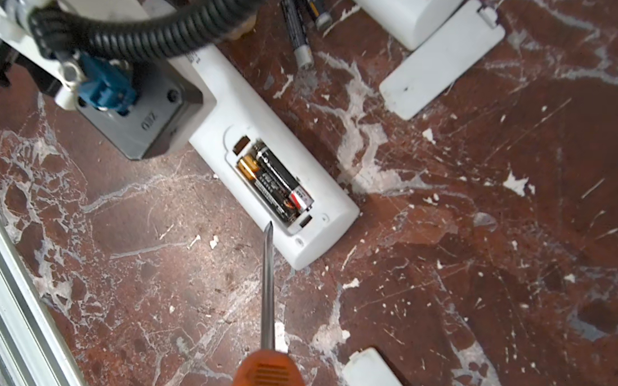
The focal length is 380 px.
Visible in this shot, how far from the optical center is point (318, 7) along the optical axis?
224 millimetres

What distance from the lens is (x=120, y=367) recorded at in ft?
0.84

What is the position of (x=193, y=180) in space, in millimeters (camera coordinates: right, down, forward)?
(-78, -7, 247)

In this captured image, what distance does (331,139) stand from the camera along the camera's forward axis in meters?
0.23

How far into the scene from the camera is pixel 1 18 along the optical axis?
4.41 inches

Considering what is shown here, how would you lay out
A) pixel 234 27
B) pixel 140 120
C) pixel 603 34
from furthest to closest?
pixel 603 34
pixel 140 120
pixel 234 27

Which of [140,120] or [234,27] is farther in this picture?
[140,120]

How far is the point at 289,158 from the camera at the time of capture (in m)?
0.22

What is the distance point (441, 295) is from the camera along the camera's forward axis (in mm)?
221

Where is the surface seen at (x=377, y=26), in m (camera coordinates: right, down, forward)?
(0.037, -0.087, 0.227)

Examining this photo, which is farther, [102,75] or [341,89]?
[341,89]

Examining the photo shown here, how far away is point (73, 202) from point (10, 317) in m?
0.11

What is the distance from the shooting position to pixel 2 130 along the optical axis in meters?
0.28

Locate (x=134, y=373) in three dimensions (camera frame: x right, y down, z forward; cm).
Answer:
(-12.7, 12.2, 25.5)

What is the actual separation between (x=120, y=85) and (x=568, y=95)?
211 millimetres

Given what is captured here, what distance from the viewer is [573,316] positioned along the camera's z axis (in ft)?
0.69

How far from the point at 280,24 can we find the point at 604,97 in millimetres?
172

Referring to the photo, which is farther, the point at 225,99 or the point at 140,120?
the point at 225,99

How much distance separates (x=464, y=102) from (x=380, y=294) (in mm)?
109

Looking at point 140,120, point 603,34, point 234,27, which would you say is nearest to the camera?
point 234,27

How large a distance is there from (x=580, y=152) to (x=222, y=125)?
0.613ft

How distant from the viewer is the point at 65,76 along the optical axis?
10.3 centimetres

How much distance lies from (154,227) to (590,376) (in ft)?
0.86
